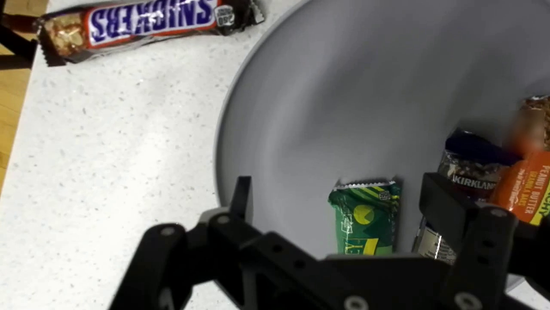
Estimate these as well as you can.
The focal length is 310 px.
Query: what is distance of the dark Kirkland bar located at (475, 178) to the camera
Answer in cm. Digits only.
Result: 21.3
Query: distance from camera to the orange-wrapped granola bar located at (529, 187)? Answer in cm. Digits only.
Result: 20.7
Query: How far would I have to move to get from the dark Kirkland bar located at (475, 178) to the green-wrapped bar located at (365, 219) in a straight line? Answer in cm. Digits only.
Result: 7.9
